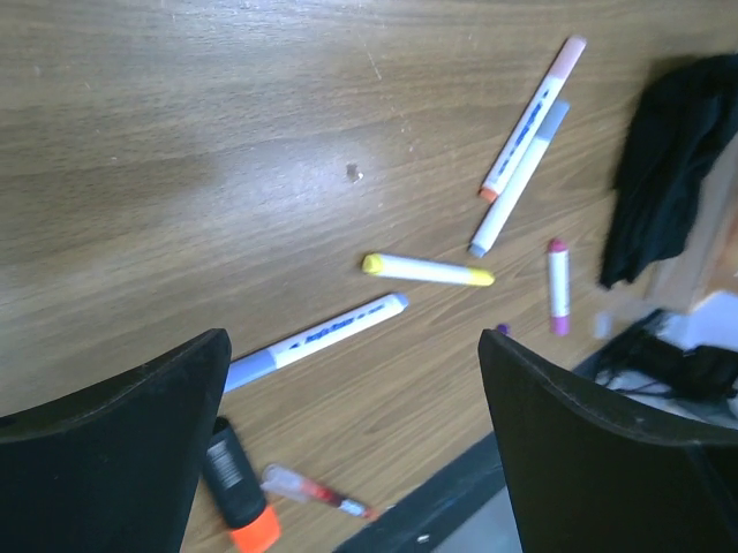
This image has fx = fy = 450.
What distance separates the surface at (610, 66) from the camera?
Around 34.7cm.

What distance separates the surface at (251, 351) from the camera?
Around 23.8cm.

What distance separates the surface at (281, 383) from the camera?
Around 25.9cm.

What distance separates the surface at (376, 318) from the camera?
Around 27.4cm.

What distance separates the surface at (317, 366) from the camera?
Around 27.3cm.

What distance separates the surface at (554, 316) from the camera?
Around 44.9cm.

